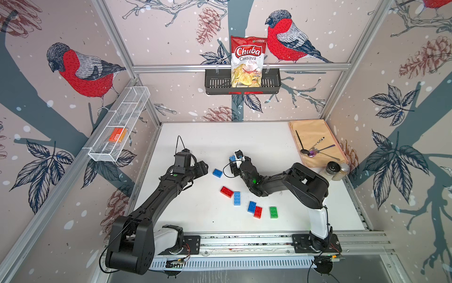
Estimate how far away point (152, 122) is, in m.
1.229
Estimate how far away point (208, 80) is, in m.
0.963
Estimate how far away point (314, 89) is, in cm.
110.7
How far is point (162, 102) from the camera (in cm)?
116.4
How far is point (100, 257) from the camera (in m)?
0.391
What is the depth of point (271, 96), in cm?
114.8
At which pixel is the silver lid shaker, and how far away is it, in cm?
(345, 168), 86.9 cm
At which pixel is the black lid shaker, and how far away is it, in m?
(333, 164), 0.864 m
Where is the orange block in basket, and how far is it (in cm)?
(117, 135), 71.9 cm
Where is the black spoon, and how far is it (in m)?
(304, 151), 1.060 m
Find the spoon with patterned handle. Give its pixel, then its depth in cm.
(320, 140), 110.5 cm
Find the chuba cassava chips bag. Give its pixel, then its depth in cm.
(248, 53), 86.0 cm
